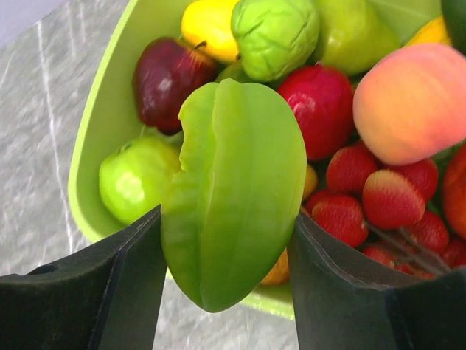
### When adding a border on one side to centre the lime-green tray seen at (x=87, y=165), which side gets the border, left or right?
Left.

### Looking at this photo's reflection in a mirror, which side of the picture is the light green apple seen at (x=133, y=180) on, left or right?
Right.

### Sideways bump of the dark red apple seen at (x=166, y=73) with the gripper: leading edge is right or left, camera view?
Left.

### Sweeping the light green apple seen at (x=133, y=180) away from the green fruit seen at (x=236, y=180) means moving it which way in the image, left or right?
Left.

